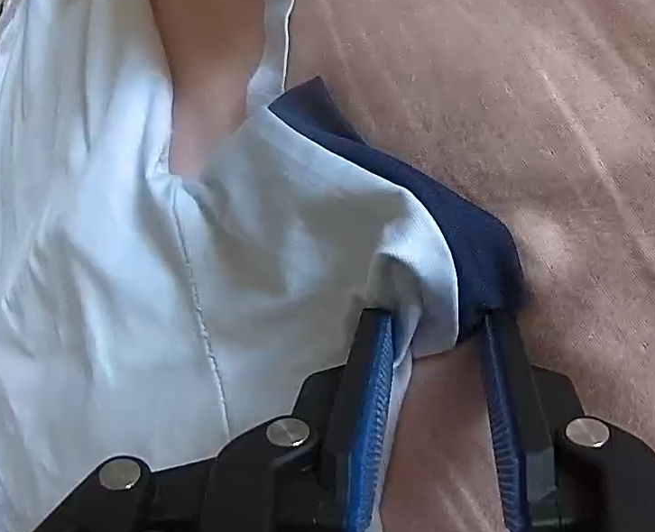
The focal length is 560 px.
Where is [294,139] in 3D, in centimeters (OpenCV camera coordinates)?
(-0.8, -2.8, 12.4)

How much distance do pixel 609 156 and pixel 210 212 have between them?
10.5cm

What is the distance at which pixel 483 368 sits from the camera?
0.098 meters

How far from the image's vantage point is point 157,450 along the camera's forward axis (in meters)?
0.166

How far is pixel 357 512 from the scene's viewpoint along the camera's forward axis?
7.2 cm

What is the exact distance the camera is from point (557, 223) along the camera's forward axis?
9.1cm

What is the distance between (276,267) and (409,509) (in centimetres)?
6.4

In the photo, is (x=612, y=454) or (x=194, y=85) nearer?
(x=612, y=454)

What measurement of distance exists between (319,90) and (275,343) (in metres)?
0.062

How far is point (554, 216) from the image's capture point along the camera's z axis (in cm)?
9.1

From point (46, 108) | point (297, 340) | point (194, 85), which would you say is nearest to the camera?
point (297, 340)

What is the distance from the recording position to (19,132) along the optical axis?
0.958 ft

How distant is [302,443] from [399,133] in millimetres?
67

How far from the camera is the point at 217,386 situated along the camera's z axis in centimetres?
14.9

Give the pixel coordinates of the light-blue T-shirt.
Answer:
(82, 258)

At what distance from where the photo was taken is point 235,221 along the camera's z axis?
0.475 feet

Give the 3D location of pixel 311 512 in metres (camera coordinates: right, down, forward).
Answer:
(-0.003, 0.034, 0.071)

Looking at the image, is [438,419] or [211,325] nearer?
[438,419]
